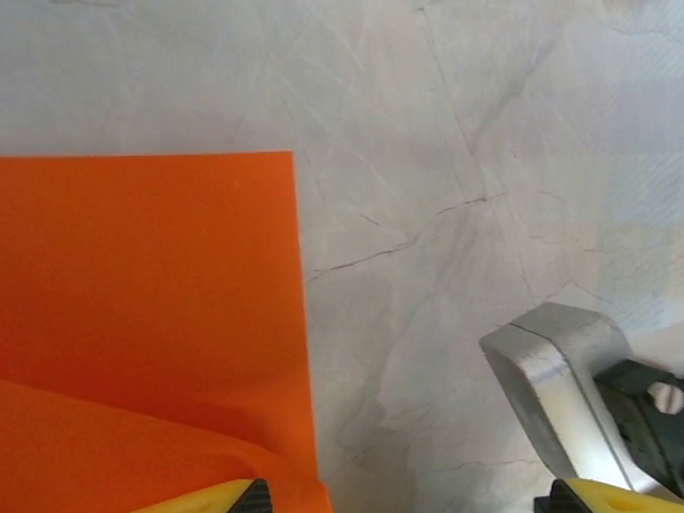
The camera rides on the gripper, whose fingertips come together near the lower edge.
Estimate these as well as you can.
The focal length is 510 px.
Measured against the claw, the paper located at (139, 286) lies left.
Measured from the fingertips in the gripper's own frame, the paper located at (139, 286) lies 4.6 cm to the left, 3.8 cm up and 1.3 cm forward.
